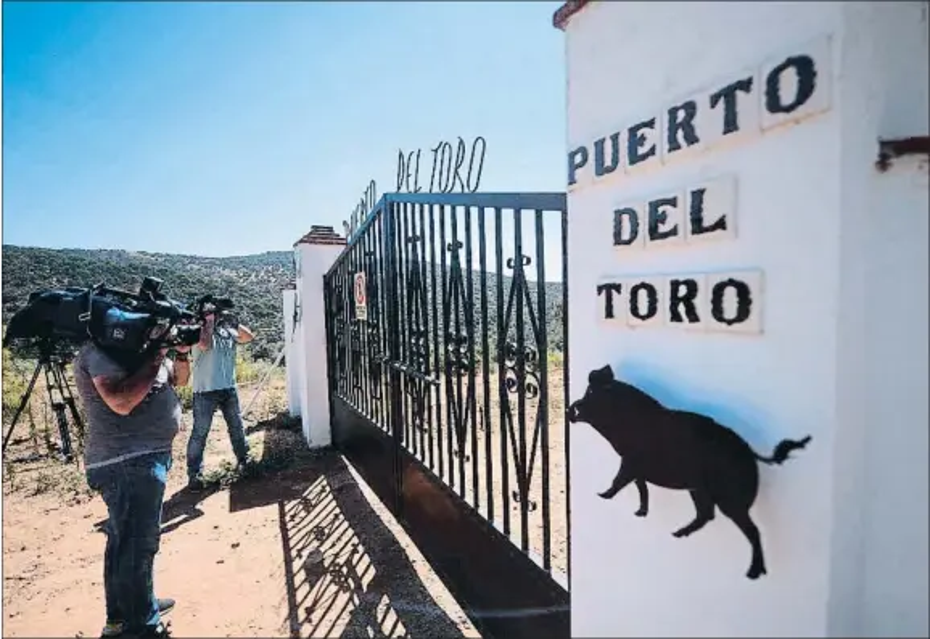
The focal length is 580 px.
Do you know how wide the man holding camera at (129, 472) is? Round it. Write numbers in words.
forty-one centimetres
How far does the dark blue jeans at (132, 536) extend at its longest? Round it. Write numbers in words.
eighty-nine centimetres
